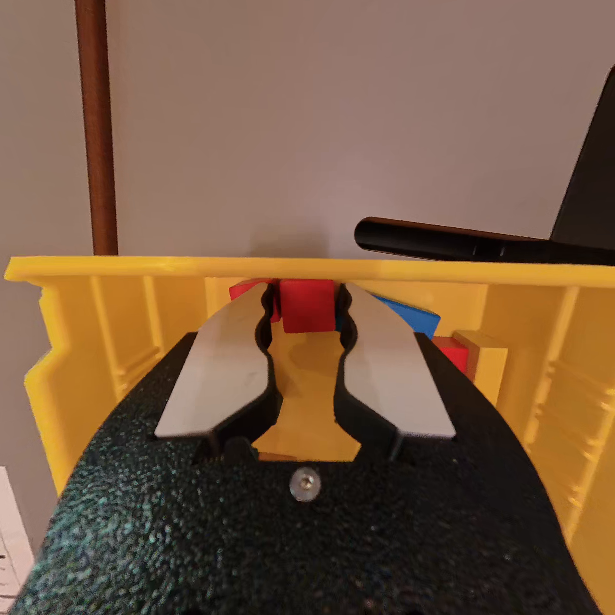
Looking through the camera, point (191, 95) is about 147 mm away.
The yellow box located at (299, 267) lies at roughly 68 mm from the camera.
Going straight from the yellow box located at (299, 267) to the yellow block located at (486, 352) covers 131 mm.
Measured point to point, point (318, 328) and point (138, 56) are 180 mm apart.
The straight-line distance between point (27, 45) and point (31, 121) is 36 mm.
The straight-line distance between point (191, 95) and point (580, 549) is 291 mm.
